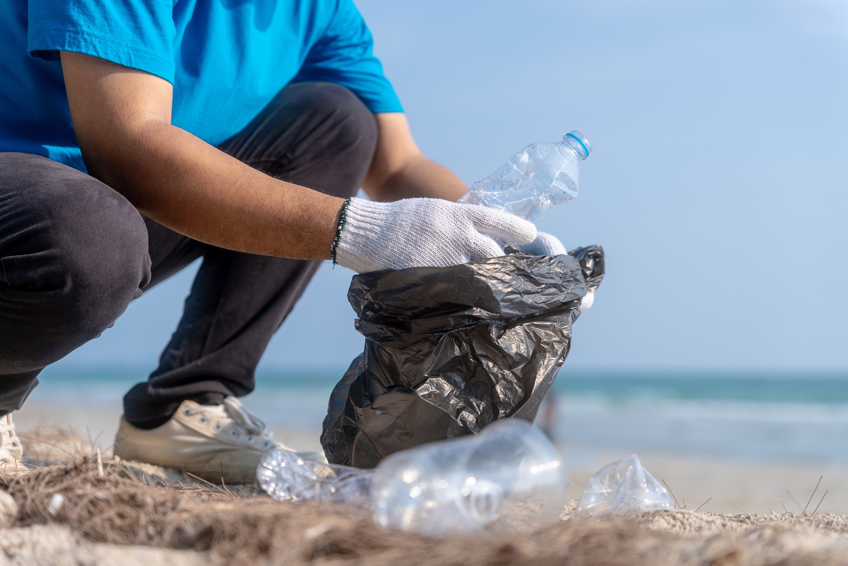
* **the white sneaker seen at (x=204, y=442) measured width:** 3.6 in
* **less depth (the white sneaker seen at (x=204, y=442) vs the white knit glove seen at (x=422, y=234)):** The white knit glove
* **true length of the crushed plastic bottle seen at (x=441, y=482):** 9.0 in
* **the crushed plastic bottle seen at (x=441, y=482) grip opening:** 2.8 in
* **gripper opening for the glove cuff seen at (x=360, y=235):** 2.6 in
